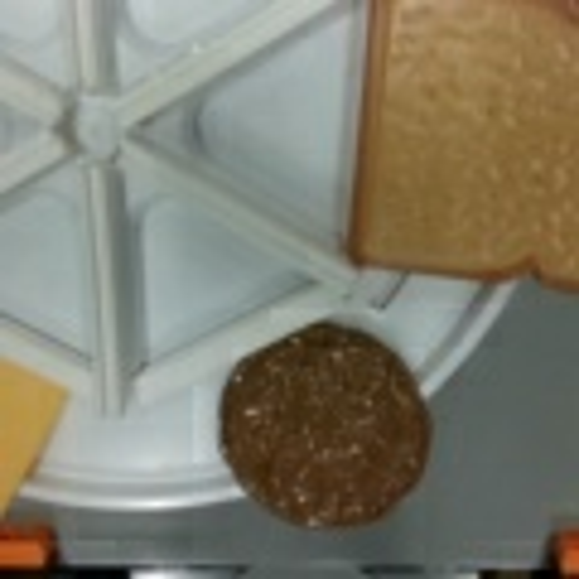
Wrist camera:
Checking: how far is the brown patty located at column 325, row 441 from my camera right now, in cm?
approximately 25.1 cm
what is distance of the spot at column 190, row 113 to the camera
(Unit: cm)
approximately 21.6 cm
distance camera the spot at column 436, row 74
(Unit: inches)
approximately 8.0 in
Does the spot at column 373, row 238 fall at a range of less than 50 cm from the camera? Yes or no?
yes
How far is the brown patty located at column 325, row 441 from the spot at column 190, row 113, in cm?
approximately 11.6 cm
